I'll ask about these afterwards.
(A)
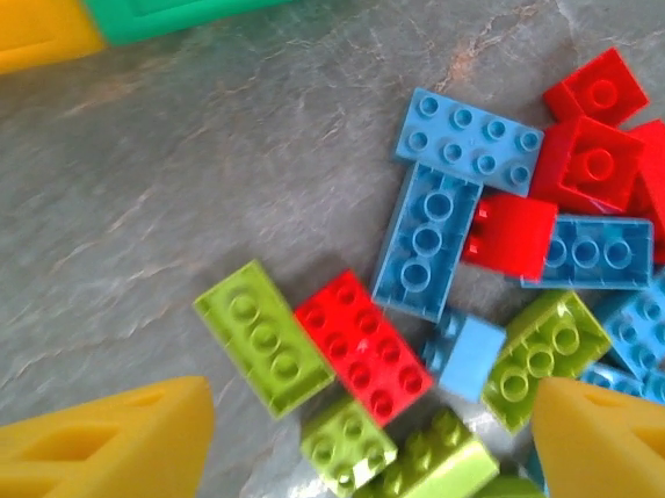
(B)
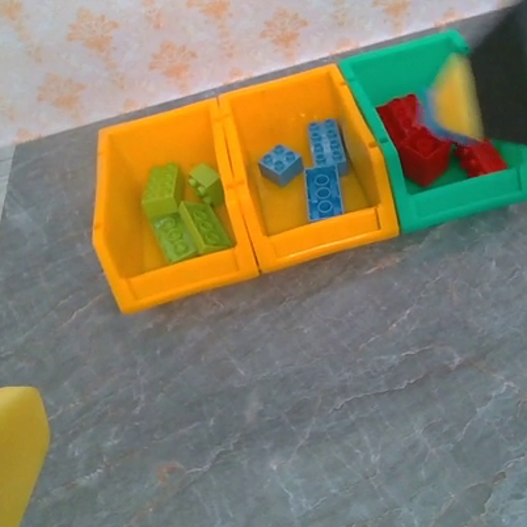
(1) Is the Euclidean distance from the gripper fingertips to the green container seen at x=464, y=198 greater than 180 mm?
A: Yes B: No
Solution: A
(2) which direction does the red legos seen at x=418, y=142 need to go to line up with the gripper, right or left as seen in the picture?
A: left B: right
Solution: A
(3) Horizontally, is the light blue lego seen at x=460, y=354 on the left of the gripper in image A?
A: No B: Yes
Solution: A
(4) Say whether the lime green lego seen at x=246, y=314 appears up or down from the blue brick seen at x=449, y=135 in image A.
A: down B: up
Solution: A
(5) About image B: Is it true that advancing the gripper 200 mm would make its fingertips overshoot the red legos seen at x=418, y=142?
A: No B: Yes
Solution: A
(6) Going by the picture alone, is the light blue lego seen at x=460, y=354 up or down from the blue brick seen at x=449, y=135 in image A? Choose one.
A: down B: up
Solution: A
